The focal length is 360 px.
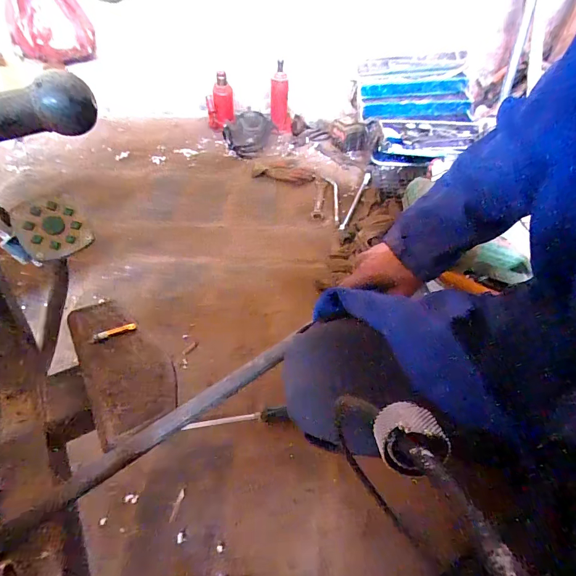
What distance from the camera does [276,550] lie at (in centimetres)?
52.4

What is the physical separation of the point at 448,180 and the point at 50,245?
49.3cm

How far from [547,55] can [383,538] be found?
203.2 centimetres

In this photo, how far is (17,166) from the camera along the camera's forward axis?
1224 mm

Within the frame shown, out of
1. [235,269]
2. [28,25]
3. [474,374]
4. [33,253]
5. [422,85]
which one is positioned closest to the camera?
[474,374]

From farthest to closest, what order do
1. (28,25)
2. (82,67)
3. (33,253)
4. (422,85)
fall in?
(422,85) > (82,67) > (28,25) > (33,253)

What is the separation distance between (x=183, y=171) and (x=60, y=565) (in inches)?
49.41

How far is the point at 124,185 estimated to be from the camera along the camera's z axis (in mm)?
1339

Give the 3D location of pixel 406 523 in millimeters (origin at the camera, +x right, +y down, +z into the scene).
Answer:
(171, 341, 524)

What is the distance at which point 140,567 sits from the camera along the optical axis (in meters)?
0.508

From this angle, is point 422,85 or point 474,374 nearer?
point 474,374

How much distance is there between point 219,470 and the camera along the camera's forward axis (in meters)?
0.601

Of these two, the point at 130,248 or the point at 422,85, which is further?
the point at 422,85

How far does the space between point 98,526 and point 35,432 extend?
0.254 meters

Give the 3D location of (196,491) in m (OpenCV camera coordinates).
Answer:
(-0.146, 0.324, 0.577)

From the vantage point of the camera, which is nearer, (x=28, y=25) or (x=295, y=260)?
(x=295, y=260)

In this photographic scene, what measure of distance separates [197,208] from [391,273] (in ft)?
2.836

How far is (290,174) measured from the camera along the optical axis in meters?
1.375

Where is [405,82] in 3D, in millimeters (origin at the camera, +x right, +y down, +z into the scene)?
(536, -935, 1652)

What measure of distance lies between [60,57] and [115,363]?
153.4cm

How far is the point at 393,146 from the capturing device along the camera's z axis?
1165 millimetres

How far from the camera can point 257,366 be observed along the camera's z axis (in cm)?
39.9

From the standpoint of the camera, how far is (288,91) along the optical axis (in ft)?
5.458
